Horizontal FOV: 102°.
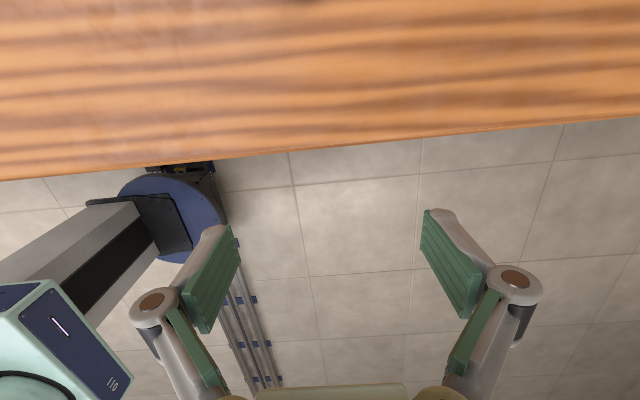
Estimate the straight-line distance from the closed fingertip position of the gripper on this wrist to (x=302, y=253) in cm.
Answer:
135.4

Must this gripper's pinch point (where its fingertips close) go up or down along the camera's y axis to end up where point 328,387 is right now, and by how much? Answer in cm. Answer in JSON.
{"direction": "down", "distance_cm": 2.1}

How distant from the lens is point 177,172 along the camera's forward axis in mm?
1201

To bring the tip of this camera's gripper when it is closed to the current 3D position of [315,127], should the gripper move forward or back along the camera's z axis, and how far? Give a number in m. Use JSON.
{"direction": "forward", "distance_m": 0.228}

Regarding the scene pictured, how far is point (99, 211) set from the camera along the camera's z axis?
0.956 meters

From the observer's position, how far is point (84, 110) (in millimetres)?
355

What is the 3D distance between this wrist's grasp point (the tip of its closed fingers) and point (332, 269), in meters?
1.430

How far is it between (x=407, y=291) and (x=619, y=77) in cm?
145.8

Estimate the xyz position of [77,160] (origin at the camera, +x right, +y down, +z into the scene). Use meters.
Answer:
(-0.364, -0.059, 0.390)

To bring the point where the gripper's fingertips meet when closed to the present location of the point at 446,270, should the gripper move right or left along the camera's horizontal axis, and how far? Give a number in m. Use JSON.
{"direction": "right", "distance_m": 0.049}

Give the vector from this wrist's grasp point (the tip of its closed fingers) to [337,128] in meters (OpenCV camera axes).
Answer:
(0.021, -0.119, 0.228)

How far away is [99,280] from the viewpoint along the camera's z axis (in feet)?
2.752

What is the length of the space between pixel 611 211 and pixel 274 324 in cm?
199.0

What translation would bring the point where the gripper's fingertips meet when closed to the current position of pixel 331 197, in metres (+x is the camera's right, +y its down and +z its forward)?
(0.053, -0.031, 1.150)

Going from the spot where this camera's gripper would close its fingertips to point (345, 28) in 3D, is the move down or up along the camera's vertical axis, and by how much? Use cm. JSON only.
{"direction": "up", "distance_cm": 22.2}

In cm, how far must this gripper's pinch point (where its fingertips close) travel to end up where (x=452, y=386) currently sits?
8.0

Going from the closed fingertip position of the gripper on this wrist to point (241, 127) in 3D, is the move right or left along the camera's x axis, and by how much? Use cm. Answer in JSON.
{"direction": "left", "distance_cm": 11.4}

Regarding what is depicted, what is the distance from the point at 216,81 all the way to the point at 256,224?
42.78 inches

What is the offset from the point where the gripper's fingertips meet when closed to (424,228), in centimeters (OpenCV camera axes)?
(4.7, -0.5, -0.8)

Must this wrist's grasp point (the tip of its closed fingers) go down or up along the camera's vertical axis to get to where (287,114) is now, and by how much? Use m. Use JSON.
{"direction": "up", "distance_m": 0.136}
